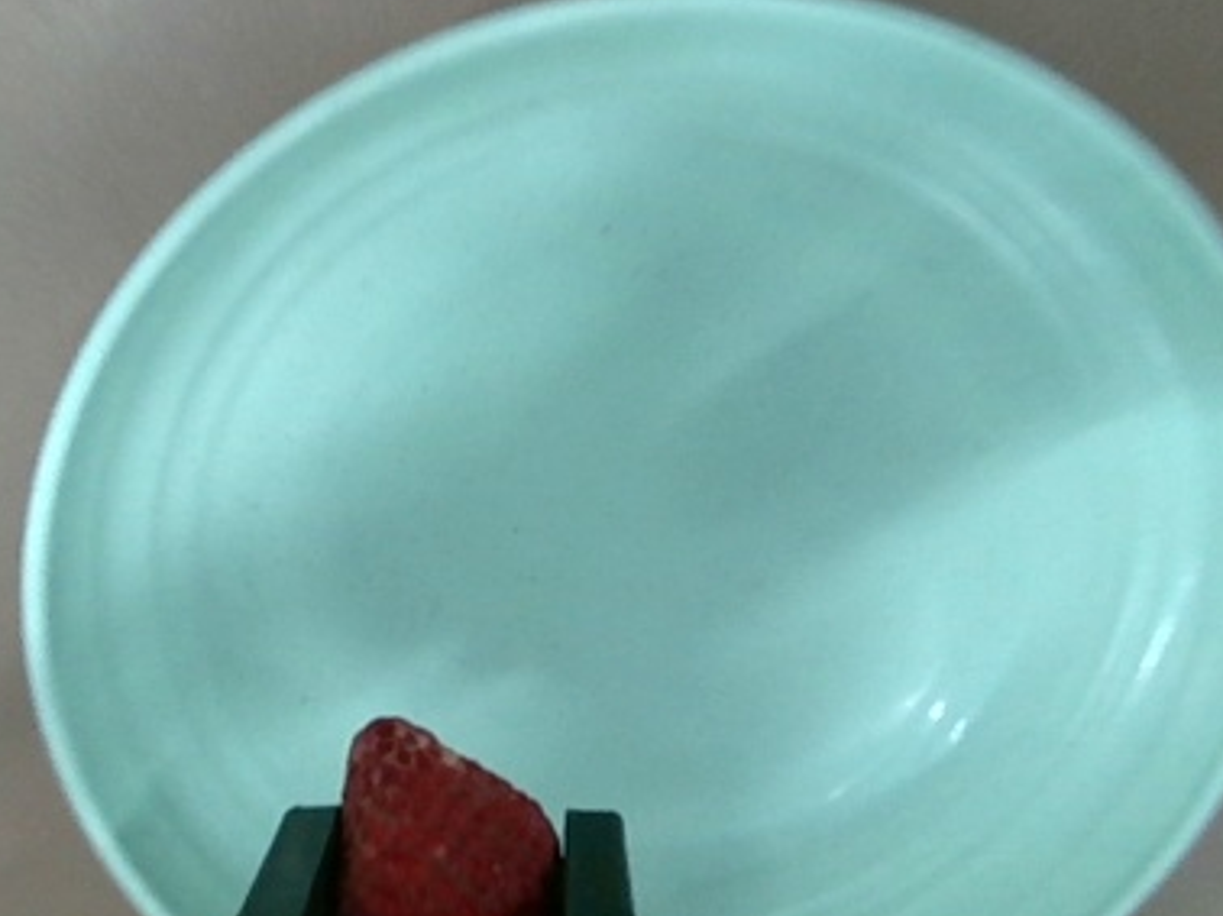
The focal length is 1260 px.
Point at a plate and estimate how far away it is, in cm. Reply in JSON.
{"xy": [713, 458], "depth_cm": 20.7}
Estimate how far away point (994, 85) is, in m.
0.168
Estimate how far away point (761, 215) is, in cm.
19.3
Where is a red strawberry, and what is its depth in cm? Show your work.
Pixel: (444, 865)
Endpoints: (338, 885), (561, 885)
Apparent span = 561 − 338 = 223 px
Real span ≈ 2.6 cm
Distance = focal length × real span / apparent span = 1260 × 2.6 / 223 = 14.7 cm
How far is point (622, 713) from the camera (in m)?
0.223
